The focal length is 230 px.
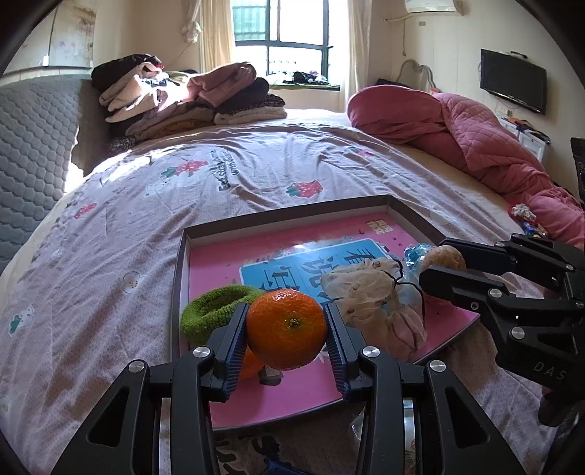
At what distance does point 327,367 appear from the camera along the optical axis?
15.6 centimetres

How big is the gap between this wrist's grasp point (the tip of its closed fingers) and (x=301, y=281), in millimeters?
96

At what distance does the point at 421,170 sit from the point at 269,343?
545 millimetres

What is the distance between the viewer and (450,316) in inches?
7.00

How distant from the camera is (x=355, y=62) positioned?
1975mm

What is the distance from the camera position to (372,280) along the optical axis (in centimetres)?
16.0

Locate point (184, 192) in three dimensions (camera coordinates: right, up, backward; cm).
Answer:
(-19.4, 10.9, -38.1)

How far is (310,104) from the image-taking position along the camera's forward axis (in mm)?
2441

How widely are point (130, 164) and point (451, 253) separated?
77.3 centimetres

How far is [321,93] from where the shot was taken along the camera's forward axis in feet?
7.77

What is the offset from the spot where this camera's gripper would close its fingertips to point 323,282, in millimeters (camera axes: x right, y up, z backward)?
(27, 10, -43)

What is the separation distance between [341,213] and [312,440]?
27.5cm

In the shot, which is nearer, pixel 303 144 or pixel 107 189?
pixel 107 189

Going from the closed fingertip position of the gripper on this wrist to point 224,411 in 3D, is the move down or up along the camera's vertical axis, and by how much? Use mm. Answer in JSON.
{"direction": "down", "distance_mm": 80}

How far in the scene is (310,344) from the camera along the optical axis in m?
0.09

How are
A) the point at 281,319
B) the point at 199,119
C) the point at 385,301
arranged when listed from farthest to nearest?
the point at 199,119 → the point at 385,301 → the point at 281,319

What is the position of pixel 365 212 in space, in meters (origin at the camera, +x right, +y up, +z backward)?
(0.114, 0.057, -0.320)

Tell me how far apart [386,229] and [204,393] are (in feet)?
0.97

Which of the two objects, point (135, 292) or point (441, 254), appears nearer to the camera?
point (441, 254)

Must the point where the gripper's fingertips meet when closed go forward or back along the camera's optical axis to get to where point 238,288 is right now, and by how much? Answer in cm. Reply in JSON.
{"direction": "forward", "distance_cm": 5.6}

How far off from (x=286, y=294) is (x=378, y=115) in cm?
85.5

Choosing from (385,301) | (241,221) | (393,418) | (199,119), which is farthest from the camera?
(199,119)

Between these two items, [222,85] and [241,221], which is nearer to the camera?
[241,221]

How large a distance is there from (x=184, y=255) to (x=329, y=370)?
0.621 ft

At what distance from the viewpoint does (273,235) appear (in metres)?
0.29

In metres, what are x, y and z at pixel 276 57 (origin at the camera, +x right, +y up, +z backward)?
(-0.186, 2.841, -2.404)

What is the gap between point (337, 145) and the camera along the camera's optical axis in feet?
1.90
